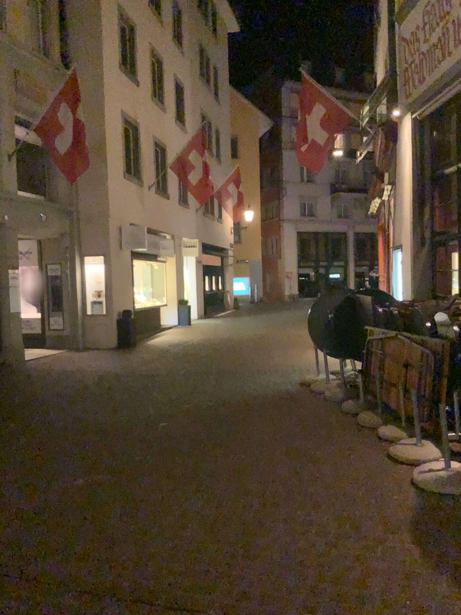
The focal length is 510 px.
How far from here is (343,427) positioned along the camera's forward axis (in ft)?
16.0

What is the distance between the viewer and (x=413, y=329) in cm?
473

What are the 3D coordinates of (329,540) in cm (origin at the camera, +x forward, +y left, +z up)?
(290, -56, -135)

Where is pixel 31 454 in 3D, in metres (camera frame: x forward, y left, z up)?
(4.93, 1.91, -1.47)

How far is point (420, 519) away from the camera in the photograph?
9.98 ft

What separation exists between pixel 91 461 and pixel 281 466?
5.66 ft

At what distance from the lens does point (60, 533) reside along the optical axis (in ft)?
10.9

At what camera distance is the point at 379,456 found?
4.09 metres

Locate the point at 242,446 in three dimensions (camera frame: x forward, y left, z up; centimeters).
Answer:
(464, -12, -132)

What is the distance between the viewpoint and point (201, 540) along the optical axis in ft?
9.98

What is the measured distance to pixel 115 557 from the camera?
2.96 m

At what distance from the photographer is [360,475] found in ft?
12.3

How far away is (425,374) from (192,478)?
2.15 meters

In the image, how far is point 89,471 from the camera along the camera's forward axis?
437 cm

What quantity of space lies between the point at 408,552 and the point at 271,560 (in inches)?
28.4
